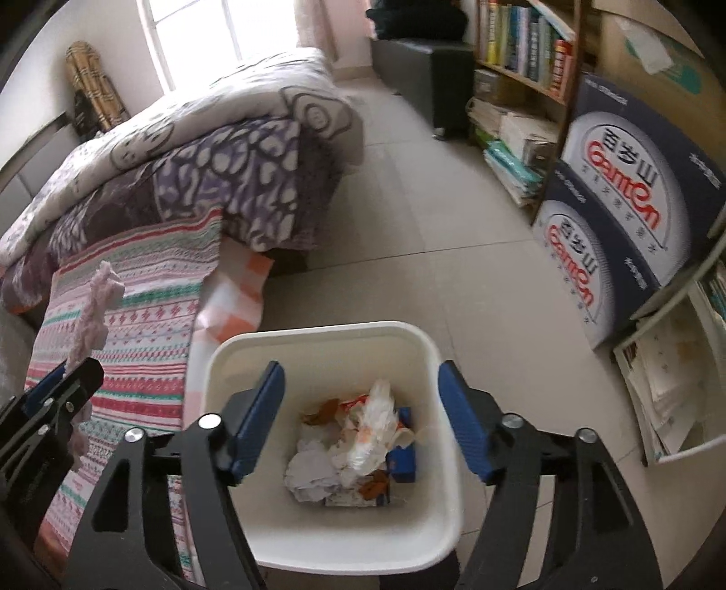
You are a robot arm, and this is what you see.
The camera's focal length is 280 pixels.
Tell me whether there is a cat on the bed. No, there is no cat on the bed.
distance from the white bin located at (x=318, y=337) to the point at (x=600, y=257) in m? 0.538m
The point at (x=251, y=284) is how far from the camera in m? 0.428m
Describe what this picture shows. A gripper with two blue-padded fingers is held over a white bin with crumpled trash in it, in a bedroom with a bed, a bookshelf and stacked cardboard boxes.
